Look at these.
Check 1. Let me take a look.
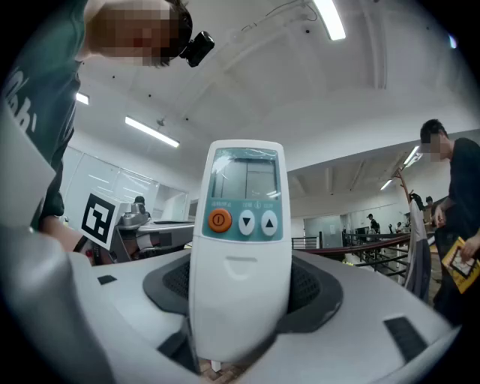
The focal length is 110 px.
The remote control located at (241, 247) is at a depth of 2.8in.
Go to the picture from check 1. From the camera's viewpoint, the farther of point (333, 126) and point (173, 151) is point (173, 151).
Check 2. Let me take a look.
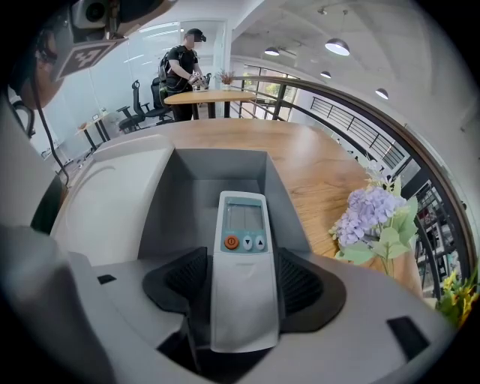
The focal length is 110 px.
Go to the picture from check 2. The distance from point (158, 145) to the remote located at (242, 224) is 5.3in.
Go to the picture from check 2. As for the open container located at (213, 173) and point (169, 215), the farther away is the open container located at (213, 173).
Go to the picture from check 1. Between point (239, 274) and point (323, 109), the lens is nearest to point (239, 274).
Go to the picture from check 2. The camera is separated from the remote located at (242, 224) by 4.8in.
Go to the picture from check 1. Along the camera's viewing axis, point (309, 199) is 244.5in out.
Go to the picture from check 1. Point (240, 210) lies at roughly 3.1in from the camera.
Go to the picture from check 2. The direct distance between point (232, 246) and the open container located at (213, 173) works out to 4.3in.
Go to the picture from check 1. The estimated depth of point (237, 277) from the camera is 2.5in.
